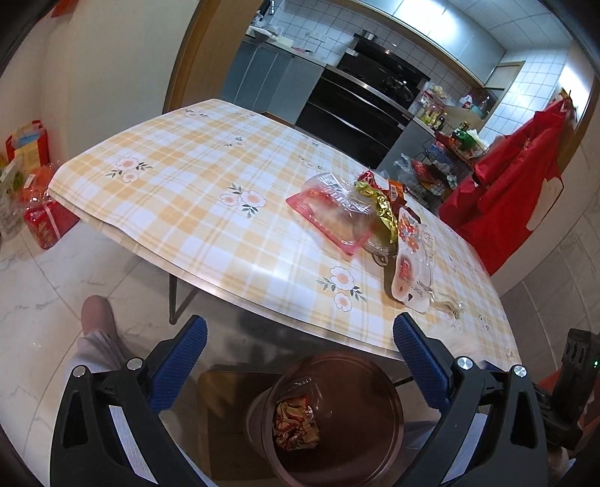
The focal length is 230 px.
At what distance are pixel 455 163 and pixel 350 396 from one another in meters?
1.65

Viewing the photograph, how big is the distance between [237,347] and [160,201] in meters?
0.55

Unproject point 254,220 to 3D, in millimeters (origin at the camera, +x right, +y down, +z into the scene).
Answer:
(-60, -39, 307)

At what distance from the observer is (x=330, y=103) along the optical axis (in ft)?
5.96

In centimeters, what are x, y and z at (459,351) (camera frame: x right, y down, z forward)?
(30.2, 19.2, 32.2)

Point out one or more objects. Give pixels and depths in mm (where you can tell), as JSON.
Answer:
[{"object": "yellow plaid flowered cloth", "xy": [195, 180], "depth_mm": 305}, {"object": "red cloth", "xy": [517, 176]}, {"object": "wire rack", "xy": [438, 172]}, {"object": "brown round bin", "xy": [337, 419], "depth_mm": 419}, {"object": "pink clear plastic box", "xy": [333, 213]}]

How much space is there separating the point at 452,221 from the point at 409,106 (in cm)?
166.7

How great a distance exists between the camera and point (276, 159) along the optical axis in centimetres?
45.6

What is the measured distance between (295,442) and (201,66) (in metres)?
1.31

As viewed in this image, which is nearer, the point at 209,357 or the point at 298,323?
the point at 298,323

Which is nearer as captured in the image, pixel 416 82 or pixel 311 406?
pixel 311 406

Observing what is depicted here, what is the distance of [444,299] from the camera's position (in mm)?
394

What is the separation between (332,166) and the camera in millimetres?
567

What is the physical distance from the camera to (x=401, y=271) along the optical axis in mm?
324

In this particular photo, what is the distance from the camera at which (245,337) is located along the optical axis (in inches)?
27.47

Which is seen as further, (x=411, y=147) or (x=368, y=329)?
(x=411, y=147)

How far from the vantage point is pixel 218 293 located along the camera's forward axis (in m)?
0.23

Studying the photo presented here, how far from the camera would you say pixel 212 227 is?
0.27 meters
